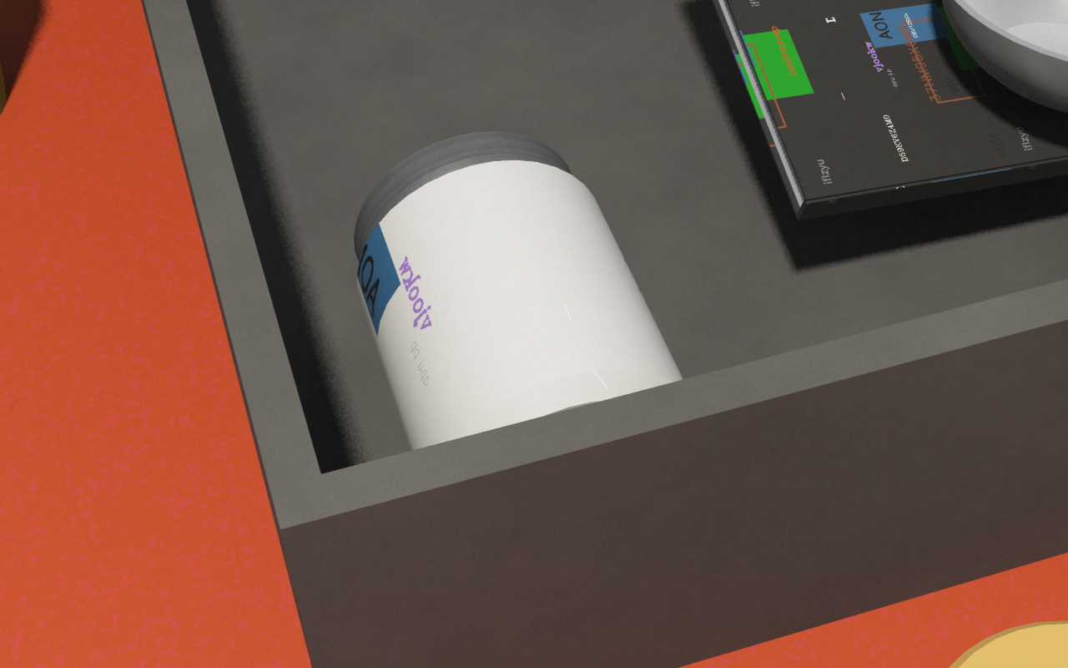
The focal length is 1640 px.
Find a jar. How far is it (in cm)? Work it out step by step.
Pixel: (498, 290)
Edge pixels: (369, 324), (615, 242)
Size in the image = √((615 − 369)² + (324 − 242)²) = 259 px
Real size ≈ 8.0 cm
Distance = focal length × real size / size in the image = 1640 × 8.0 / 259 = 50.7 cm
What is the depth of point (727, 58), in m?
0.662
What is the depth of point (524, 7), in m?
0.686
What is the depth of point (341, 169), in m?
0.624
